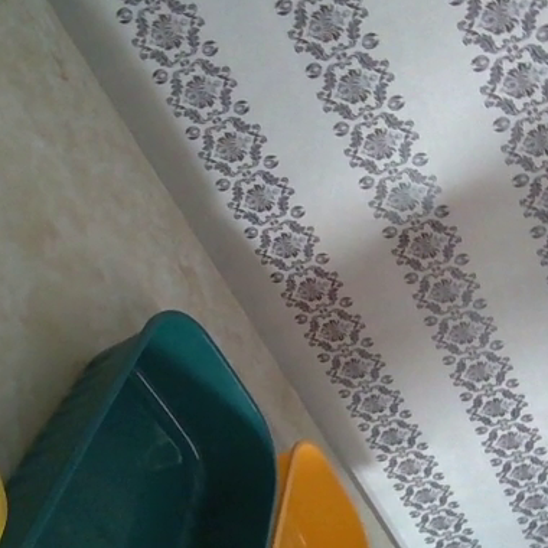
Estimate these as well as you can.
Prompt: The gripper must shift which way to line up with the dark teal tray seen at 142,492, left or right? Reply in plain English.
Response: The dark teal tray? left.

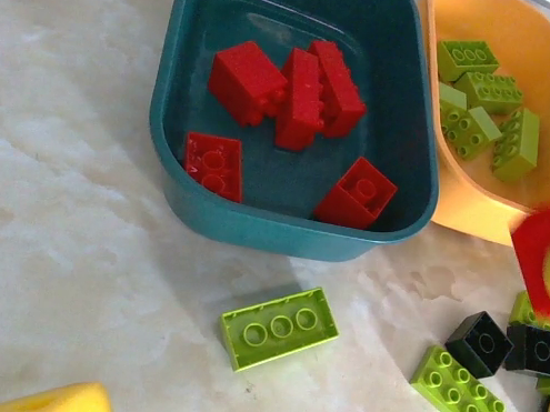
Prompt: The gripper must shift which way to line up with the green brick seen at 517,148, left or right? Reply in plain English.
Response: The green brick seen at 517,148? right.

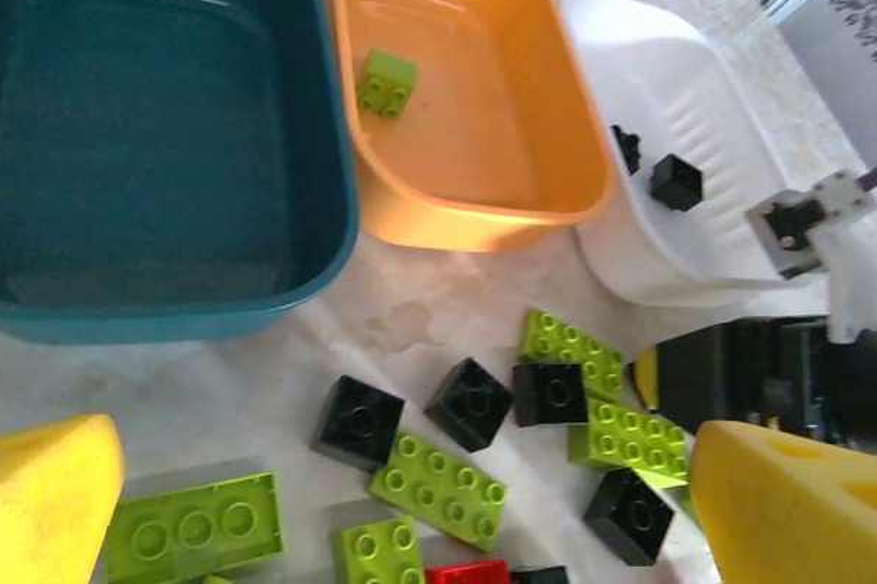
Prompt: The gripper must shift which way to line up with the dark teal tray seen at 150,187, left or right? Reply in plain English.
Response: The dark teal tray seen at 150,187? left.

